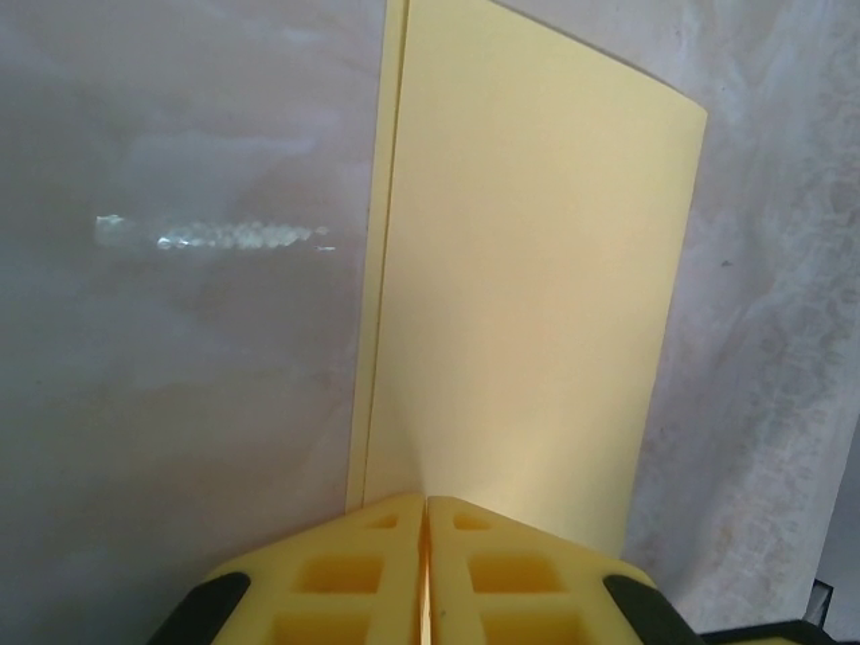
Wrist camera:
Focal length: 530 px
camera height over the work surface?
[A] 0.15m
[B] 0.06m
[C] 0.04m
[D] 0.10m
B
